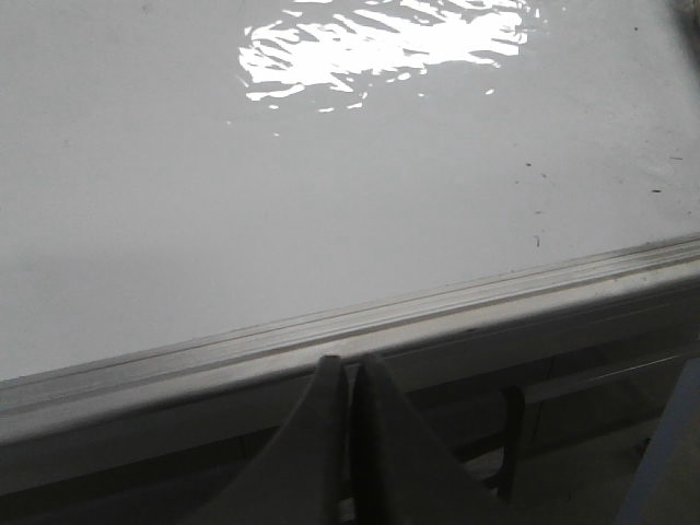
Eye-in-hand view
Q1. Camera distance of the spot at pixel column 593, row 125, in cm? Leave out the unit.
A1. 23.3

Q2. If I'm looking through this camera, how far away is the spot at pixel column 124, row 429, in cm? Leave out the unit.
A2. 17.5

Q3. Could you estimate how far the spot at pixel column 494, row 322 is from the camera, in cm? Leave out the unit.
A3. 20.5

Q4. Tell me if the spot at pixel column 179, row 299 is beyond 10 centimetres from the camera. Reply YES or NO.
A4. YES

